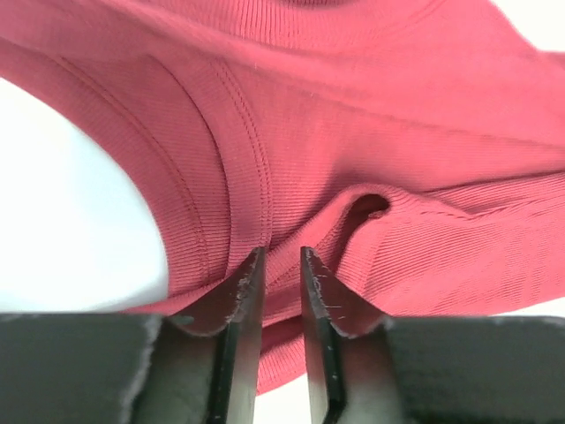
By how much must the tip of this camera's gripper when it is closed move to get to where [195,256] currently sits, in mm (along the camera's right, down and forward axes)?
(-37, 2, 4)

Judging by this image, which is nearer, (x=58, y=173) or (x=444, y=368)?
(x=444, y=368)

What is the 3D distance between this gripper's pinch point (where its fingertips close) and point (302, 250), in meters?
0.015

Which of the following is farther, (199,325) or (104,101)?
(104,101)

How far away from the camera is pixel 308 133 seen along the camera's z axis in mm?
160

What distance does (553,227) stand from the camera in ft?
0.737

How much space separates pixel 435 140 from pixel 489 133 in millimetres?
39

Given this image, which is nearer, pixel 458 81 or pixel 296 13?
pixel 296 13

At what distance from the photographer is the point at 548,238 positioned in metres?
0.226

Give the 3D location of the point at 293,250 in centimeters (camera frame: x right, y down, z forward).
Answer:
(0.5, 1.8, 16.6)

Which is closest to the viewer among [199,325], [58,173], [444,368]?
[444,368]

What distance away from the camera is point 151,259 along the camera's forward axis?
0.149 m

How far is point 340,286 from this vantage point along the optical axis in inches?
3.87

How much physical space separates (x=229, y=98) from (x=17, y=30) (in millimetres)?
75

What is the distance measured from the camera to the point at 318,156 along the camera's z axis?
0.537 ft

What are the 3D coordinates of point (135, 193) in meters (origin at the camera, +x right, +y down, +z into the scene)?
(-0.061, -0.007, 0.142)

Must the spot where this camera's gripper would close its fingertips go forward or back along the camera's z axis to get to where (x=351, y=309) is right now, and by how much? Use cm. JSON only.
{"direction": "back", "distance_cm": 6.9}

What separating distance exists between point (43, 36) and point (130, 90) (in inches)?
1.23

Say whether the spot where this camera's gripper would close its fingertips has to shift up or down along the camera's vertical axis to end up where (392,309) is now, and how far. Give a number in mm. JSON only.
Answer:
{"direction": "down", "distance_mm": 35}

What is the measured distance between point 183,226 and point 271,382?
0.268 feet

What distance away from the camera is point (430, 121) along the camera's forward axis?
179 mm

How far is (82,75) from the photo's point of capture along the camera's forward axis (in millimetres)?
127

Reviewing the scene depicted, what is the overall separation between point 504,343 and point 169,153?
135mm

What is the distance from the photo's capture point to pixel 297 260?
0.548ft

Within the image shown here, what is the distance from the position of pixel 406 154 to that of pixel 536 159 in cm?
9.7

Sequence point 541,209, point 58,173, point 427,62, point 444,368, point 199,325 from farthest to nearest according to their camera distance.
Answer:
1. point 541,209
2. point 427,62
3. point 58,173
4. point 199,325
5. point 444,368

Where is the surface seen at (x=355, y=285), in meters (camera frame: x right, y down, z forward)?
(0.035, 0.036, 0.168)
